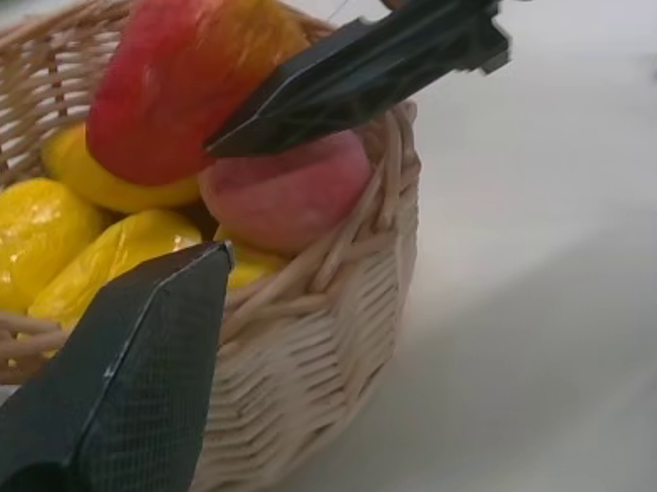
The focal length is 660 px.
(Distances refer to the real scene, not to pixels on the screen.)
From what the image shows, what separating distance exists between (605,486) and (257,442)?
0.420 feet

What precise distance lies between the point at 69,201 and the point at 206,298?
0.654 feet

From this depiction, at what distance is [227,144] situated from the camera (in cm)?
17.9

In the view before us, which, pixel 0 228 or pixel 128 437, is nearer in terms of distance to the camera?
pixel 128 437

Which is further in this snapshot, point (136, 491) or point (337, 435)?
point (337, 435)

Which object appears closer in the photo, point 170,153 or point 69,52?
point 170,153

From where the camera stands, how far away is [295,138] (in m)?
0.177

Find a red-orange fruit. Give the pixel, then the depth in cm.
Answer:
(188, 64), 16.8 cm

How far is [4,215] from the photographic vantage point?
26.2cm

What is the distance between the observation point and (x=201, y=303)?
90 millimetres

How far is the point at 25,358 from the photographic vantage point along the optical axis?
0.586 feet

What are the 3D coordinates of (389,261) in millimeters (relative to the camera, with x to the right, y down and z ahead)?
(19, 5, 204)

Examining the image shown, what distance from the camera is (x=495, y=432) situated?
0.256m

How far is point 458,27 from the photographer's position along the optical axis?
0.532 ft

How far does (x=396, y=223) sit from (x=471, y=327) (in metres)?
0.114

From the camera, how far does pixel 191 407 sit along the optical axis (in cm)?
8.3

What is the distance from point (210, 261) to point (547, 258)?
0.246 meters

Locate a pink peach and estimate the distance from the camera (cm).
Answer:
(297, 186), 19.9 cm

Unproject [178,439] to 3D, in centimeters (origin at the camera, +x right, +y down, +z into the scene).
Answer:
(-1.7, 2.2, 7.8)
